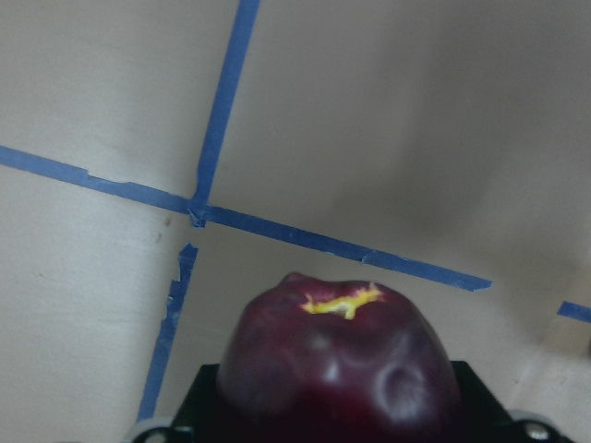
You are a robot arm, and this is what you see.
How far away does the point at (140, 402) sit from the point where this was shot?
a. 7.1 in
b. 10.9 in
b
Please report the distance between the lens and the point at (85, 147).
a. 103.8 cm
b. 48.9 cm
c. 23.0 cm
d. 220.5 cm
c
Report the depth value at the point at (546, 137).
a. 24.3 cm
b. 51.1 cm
a
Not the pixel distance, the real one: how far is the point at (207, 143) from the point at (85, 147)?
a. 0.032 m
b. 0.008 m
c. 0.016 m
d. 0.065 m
d
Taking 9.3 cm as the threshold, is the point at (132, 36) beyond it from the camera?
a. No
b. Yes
b
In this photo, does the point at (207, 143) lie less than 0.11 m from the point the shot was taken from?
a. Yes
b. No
b
